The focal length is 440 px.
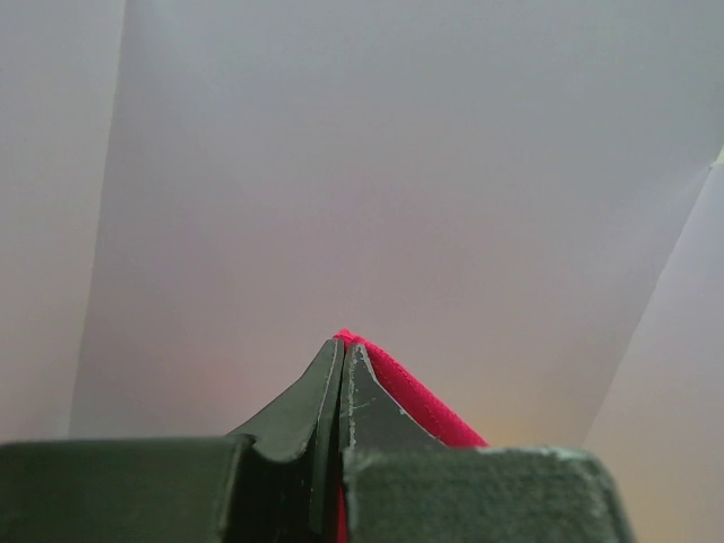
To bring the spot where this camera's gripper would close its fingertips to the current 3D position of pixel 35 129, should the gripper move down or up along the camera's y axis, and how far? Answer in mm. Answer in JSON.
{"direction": "up", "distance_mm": 189}

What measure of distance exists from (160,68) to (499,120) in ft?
1.955

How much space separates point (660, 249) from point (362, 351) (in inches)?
43.60

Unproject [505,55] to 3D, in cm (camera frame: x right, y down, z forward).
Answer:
(24.6, -39.7, 79.2)

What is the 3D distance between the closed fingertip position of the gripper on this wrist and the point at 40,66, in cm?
54.3

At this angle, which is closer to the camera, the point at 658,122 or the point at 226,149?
the point at 226,149

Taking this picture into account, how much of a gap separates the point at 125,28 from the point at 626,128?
0.926 m

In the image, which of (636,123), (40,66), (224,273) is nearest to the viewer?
(40,66)

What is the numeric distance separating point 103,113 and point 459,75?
1.947 ft

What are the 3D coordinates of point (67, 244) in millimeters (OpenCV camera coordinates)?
(-448, -45, 647)

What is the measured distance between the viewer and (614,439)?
41.97 inches

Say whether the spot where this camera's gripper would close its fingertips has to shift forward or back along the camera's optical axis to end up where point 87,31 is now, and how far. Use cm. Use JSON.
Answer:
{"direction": "forward", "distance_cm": 41.6}

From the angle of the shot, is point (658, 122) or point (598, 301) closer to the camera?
point (658, 122)

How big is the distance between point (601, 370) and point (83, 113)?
118.7cm

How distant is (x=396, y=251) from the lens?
88.0 cm

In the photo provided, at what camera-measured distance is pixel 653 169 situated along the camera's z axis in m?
0.932

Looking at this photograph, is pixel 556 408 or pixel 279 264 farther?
pixel 556 408

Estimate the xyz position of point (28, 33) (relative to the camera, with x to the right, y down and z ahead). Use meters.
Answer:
(-0.348, -0.247, 0.447)

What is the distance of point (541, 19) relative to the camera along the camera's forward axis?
2.571 ft

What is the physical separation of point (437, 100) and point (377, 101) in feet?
0.365

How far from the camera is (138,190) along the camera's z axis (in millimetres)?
750

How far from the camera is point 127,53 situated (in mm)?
676

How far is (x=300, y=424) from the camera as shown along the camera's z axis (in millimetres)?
79

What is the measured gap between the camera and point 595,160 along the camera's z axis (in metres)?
0.898

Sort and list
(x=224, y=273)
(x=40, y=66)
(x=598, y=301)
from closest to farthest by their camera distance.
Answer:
(x=40, y=66) < (x=224, y=273) < (x=598, y=301)

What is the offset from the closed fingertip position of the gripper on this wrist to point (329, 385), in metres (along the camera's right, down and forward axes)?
(-0.001, 0.001, -0.047)

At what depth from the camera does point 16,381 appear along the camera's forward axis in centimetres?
58.6
